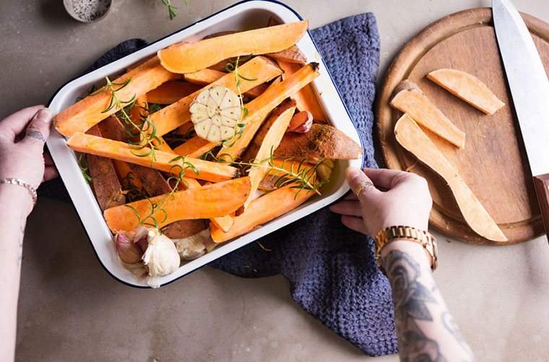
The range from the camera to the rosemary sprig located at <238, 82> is 847 millimetres.
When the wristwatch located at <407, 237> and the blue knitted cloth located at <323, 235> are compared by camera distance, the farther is the blue knitted cloth.
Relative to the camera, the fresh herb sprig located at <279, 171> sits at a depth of 876 millimetres.
